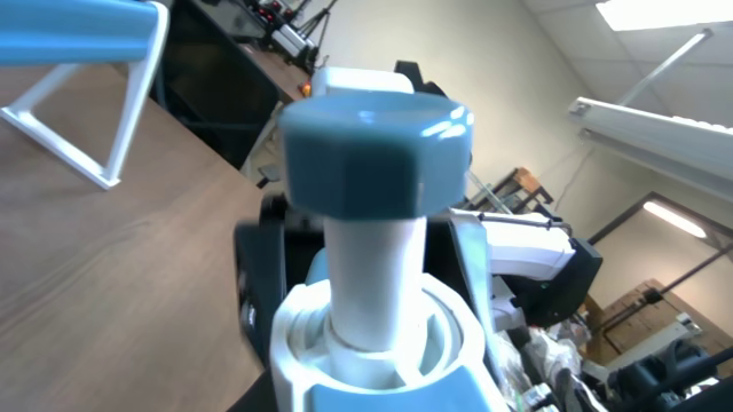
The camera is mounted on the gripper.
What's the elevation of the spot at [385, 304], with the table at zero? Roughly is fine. around 0.40 meters
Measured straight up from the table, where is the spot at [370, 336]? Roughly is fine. around 0.39 meters
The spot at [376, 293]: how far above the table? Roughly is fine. around 0.40 meters
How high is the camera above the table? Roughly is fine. around 0.43 meters
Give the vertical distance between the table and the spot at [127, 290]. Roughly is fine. around 0.00 meters
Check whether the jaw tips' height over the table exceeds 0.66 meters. no
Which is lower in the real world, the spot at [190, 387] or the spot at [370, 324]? the spot at [190, 387]
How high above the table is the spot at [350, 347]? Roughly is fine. around 0.39 meters
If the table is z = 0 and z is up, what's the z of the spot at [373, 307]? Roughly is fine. around 0.40 meters
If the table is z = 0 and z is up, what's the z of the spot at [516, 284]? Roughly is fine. around 0.38 meters
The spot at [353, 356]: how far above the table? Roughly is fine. around 0.39 meters
